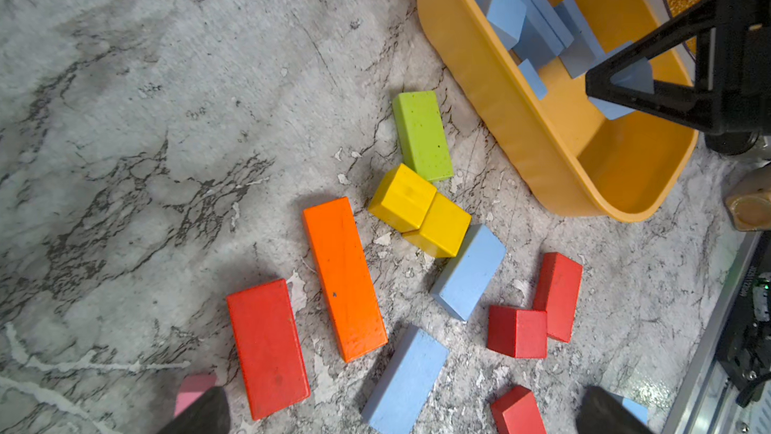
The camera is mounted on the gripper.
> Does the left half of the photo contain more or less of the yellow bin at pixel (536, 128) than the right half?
Less.
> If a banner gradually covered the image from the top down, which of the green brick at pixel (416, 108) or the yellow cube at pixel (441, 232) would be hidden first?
The green brick.
